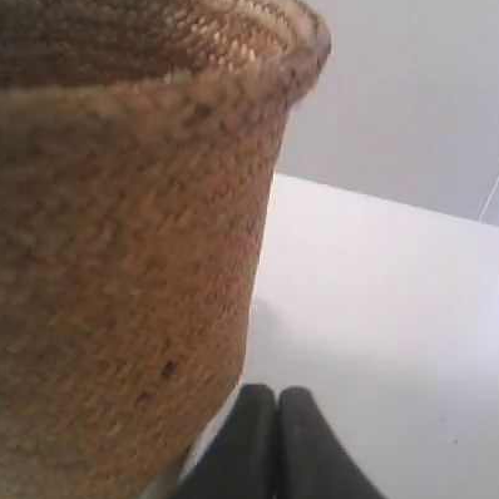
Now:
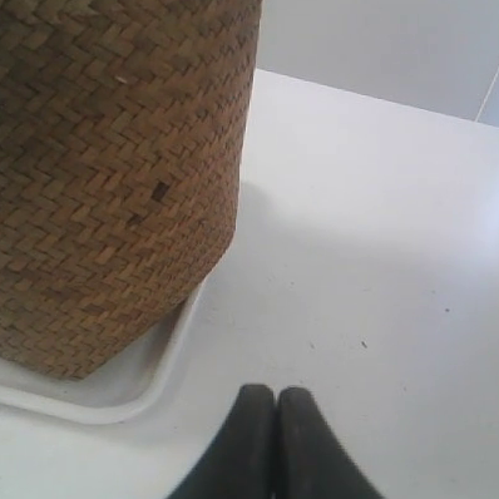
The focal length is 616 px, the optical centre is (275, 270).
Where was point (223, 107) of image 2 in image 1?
[232, 285]
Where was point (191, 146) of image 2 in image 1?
[199, 326]
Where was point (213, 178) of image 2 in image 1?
[222, 343]
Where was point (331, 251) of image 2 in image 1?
[338, 373]
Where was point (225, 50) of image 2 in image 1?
[234, 243]
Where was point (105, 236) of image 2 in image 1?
[115, 415]
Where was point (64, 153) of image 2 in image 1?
[78, 356]
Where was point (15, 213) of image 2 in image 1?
[29, 406]
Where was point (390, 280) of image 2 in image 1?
[396, 405]
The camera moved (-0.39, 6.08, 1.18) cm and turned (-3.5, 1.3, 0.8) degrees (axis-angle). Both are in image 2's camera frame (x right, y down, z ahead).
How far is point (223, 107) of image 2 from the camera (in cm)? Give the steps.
Match in image 1: (232, 285)
Lens distortion: small
With the camera's turn undone = (232, 285) rotated by (3.5, -1.3, -0.8) degrees = (218, 248)
Shift in y = 248 - 107 = 141 px
Pixels from centre = 248 - 270 = -22 px
Depth = (focal length * move down - pixels from centre * move ahead) / shift = (616 * 6.08 - (-22) * 1.18) / 141 = (3745.28 - (-25.96)) / 141 = 3771.24 / 141 = 26.7 cm
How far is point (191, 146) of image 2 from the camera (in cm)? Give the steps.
Match in image 1: (199, 326)
Lens distortion: small
With the camera's turn undone = (199, 326) rotated by (3.5, -1.3, -0.8) degrees = (186, 289)
Shift in y = 289 - 146 = 143 px
Pixels from centre = 289 - 270 = 19 px
Depth = (focal length * move down - pixels from centre * move ahead) / shift = (616 * 6.08 - 19 * 1.18) / 143 = (3745.28 - 22.42) / 143 = 3722.86 / 143 = 26.0 cm
